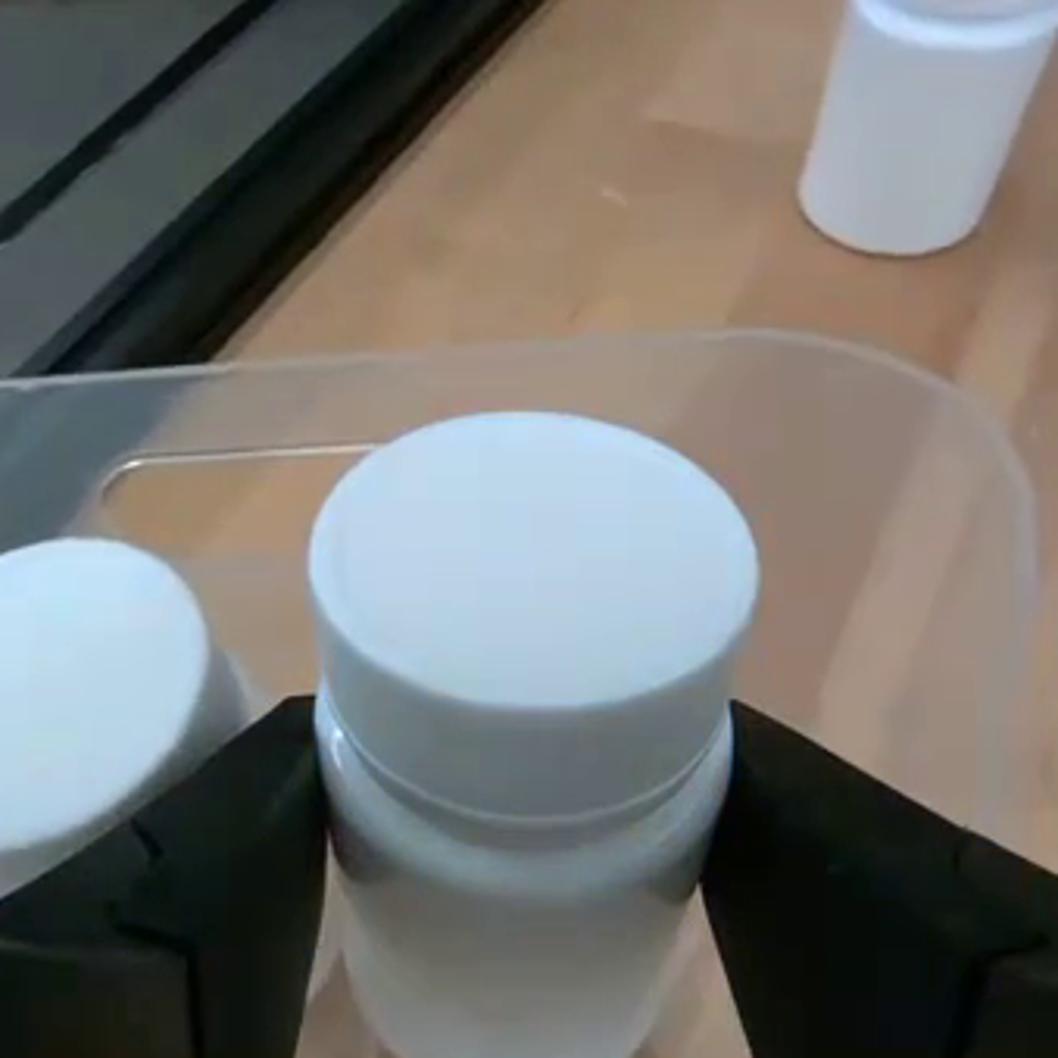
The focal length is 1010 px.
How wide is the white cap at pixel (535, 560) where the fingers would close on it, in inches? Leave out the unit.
1.2
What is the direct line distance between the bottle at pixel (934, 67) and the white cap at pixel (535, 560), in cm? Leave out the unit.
17.4
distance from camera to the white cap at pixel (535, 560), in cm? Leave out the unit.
7.9
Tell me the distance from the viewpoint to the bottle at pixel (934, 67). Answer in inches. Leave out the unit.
7.5
